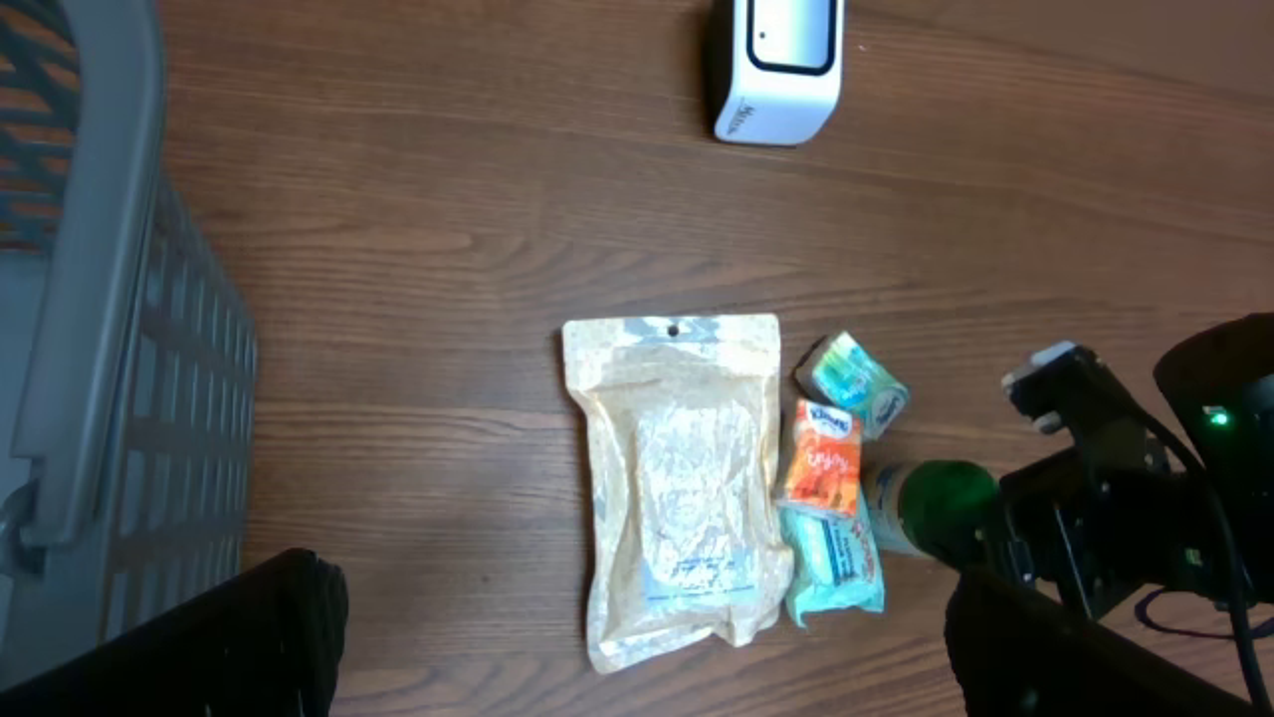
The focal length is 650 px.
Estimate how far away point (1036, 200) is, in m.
0.604
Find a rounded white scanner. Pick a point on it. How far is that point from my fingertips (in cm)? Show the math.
Where the fingertips would meet: pixel (633, 589), depth ≈ 9.5 cm
Rounded white scanner: pixel (777, 42), depth ≈ 46.9 cm
Ahead = object depth - fingertip depth = 46.9 - 9.5 = 37.4 cm
Right of the fingertips ≈ 10.1 cm
Down from the fingertips ≈ -26.5 cm
Straight-line distance = √(ahead² + right² + down²) = √(37.4² + 10.1² + (-26.5)²) = 46.9 cm
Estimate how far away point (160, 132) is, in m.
0.160
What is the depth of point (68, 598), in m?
0.141
